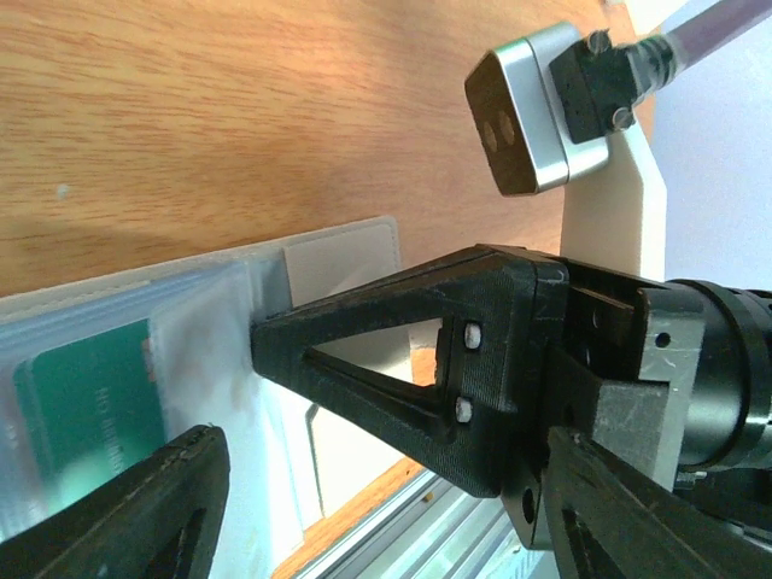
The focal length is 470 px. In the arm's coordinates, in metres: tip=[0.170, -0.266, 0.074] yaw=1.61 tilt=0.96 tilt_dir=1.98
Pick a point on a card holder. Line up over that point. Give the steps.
Card holder: pixel (217, 314)
Spot straight below the gripper: (205, 383)
Gap right in the picture ≈ 0.005 m
Gap up in the picture ≈ 0.020 m
Picture right, in the arm's axes = (cos(yaw), sin(yaw)) = (cos(1.61), sin(1.61)) = (-0.039, 0.999)
Picture up, in the arm's axes = (-sin(yaw), cos(yaw)) = (-0.999, -0.039)
Move = gap right · picture right + gap up · picture up = 0.005 · (-0.039, 0.999) + 0.020 · (-0.999, -0.039) = (-0.020, 0.004) m
Target = tip + move = (0.170, -0.266) + (-0.020, 0.004) = (0.150, -0.262) m
Length of the move = √((-0.020)² + 0.004²) = 0.02040 m
Lined up before moving (within 0.02 m)? 0.02040 ≥ 0.02, so no
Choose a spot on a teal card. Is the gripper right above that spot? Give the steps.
Teal card: pixel (92, 398)
Spot straight below the gripper: (205, 383)
Gap right in the picture ≈ -0.030 m
Gap up in the picture ≈ 0.005 m (measured in the arm's xy plane; from this camera angle, the point appears below the landing spot)
Picture right, in the arm's axes = (cos(yaw), sin(yaw)) = (cos(1.61), sin(1.61)) = (-0.039, 0.999)
Picture up, in the arm's axes = (-sin(yaw), cos(yaw)) = (-0.999, -0.039)
Move = gap right · picture right + gap up · picture up = -0.030 · (-0.039, 0.999) + 0.005 · (-0.999, -0.039) = (-0.004, -0.030) m
Target = tip + move = (0.170, -0.266) + (-0.004, -0.030) = (0.166, -0.296) m
Length of the move = √((-0.004)² + (-0.030)²) = 0.030 m
Lined up (within 0.02 m)? 0.030 ≥ 0.02, so no
